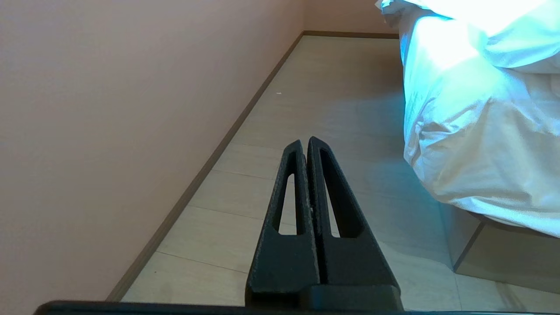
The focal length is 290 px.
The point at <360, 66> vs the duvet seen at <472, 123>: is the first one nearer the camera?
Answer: No
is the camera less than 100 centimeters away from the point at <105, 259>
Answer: Yes
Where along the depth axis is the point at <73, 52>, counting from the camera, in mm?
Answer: The camera is 523 millimeters from the point at <73, 52>.
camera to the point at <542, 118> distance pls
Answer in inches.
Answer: 18 inches from the camera.
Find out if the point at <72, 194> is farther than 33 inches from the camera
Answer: No
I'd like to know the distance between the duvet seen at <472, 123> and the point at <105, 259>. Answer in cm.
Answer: Roughly 83 centimeters.
